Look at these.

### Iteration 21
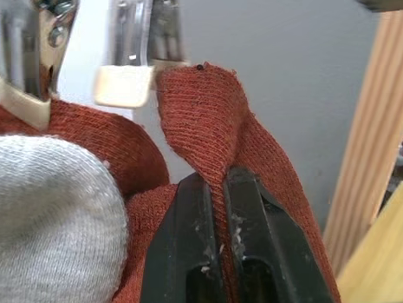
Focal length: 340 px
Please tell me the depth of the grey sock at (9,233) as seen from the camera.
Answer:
Maybe 0.087 m.
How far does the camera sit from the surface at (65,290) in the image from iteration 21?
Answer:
Roughly 0.093 m.
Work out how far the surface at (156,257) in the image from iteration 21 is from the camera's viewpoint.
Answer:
Approximately 0.069 m.

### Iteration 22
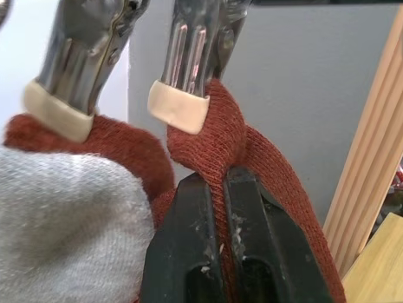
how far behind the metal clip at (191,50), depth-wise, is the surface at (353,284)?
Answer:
0.264 m.
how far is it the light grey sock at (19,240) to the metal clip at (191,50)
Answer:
Roughly 0.065 m in a straight line.
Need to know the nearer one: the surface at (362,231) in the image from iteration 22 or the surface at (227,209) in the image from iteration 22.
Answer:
Should be the surface at (227,209) in the image from iteration 22.
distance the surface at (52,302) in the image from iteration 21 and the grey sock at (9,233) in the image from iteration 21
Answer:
About 0.023 m, straight-line.
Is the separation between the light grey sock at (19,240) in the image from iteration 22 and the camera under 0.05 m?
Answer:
no
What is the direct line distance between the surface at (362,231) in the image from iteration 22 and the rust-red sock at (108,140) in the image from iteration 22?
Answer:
roughly 0.333 m
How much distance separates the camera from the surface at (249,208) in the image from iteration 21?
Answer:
Somewhere near 0.076 m.
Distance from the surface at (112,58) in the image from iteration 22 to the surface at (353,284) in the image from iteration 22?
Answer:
Just about 0.364 m.
